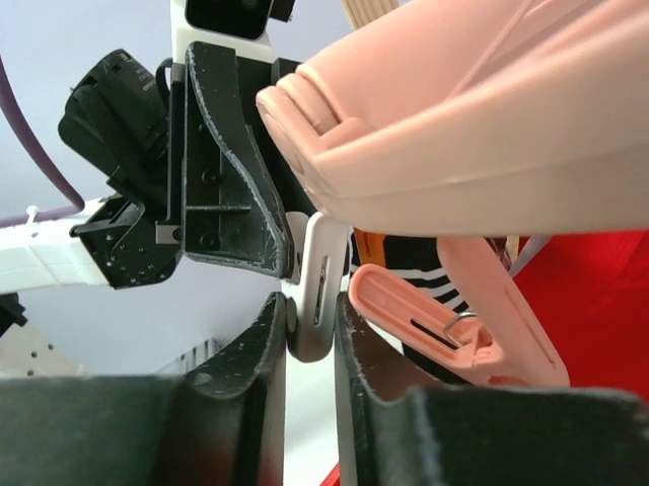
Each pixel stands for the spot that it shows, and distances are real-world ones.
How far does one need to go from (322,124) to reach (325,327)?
0.064 m

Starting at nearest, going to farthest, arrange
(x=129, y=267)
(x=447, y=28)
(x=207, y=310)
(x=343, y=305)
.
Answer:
(x=447, y=28), (x=343, y=305), (x=129, y=267), (x=207, y=310)

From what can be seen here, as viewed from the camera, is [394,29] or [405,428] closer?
[405,428]

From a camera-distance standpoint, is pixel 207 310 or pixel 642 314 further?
pixel 207 310

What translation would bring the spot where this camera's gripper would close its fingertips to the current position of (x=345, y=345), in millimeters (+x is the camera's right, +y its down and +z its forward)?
(9, 4, -54)

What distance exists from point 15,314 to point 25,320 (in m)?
0.014

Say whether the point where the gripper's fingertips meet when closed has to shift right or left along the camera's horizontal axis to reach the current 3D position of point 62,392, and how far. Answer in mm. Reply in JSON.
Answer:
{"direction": "left", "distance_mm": 18}

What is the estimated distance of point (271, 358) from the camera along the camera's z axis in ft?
0.279

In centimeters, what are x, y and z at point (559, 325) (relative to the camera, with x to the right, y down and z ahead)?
(13.6, 4.6, 22.8)

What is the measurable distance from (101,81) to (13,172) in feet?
1.738

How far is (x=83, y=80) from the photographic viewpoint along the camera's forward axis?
232mm

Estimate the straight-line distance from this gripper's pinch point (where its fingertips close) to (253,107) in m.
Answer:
0.098

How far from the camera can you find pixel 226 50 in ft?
0.597

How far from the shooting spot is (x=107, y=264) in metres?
0.299

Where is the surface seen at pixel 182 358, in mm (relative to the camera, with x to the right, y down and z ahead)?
(-301, 238, 836)

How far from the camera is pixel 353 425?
0.235 ft

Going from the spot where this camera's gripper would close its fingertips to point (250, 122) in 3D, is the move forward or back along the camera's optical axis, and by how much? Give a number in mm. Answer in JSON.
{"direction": "forward", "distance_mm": 33}

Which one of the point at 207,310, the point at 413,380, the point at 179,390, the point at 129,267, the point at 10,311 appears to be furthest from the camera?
the point at 207,310

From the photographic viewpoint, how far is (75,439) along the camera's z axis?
0.031m

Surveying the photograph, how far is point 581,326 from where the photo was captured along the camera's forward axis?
0.727ft

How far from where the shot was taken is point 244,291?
2.682 feet

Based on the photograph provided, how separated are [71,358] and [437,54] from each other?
542 mm

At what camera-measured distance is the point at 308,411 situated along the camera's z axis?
0.573 m

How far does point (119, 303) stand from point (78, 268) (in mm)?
503

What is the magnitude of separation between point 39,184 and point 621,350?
0.770m

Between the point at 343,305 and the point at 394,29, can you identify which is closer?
the point at 394,29

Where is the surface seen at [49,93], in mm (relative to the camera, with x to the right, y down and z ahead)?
(-419, -233, 598)
